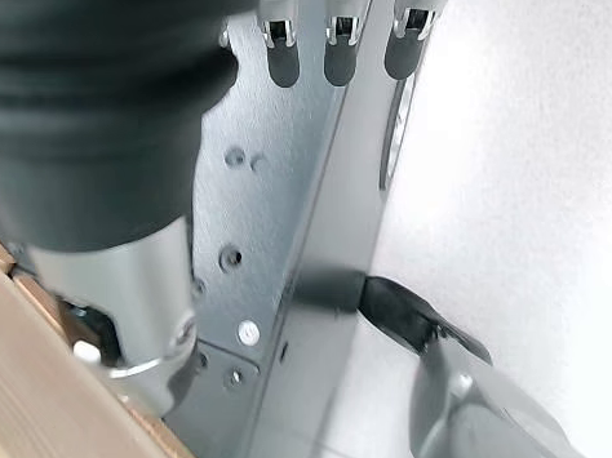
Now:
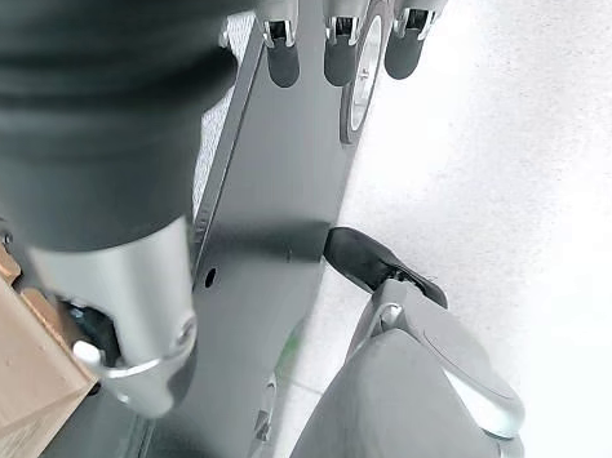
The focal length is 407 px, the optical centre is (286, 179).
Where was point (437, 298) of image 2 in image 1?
[482, 355]
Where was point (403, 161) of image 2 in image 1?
[437, 209]
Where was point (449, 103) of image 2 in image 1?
[483, 150]
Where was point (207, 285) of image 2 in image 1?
[278, 366]
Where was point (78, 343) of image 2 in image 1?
on the gripper
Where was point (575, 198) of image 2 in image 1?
out of view
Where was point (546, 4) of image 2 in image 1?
[576, 52]
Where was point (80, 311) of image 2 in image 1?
on the gripper
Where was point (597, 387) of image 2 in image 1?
out of view
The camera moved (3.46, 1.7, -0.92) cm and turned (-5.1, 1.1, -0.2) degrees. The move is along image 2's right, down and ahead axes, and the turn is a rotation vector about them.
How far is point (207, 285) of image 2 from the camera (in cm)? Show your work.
Match in image 1: (278, 366)
Lens distortion: small
Corrected for the turn = (278, 366) rotated by (5.1, -1.1, 0.2) degrees = (270, 324)
Parallax in x = 270 - 207 = 63 px
Pixels from centre = 270 - 286 = -16 px
Depth = (focal length * move right - pixels from centre * move ahead) / parallax = (407 * 3.46 - (-16) * (-0.92)) / 63 = (1408.22 - 14.72) / 63 = 1393.5 / 63 = 22.1 cm
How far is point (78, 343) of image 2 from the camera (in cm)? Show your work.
Match in image 1: it moves with the camera, so can't triangulate
Depth ~ 7.8 cm
